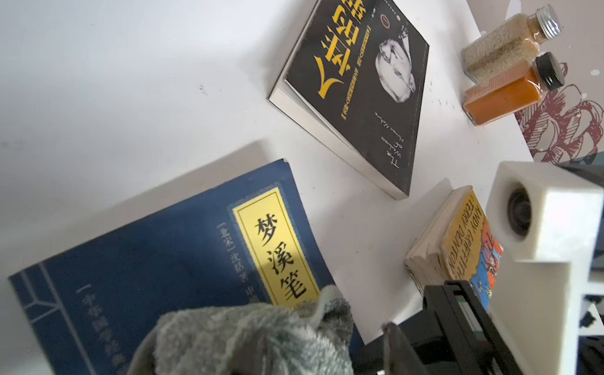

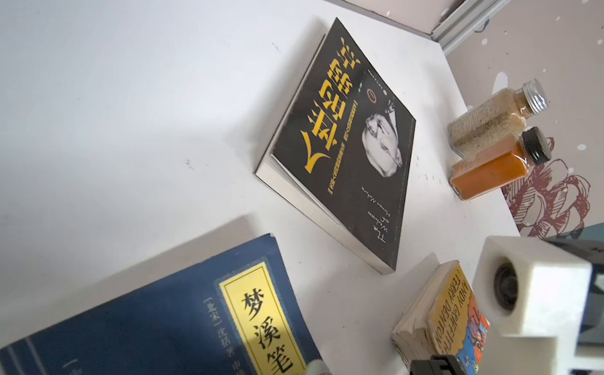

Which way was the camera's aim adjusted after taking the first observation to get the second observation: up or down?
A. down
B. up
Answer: B
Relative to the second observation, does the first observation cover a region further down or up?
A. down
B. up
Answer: A
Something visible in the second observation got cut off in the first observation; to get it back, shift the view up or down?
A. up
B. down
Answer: A
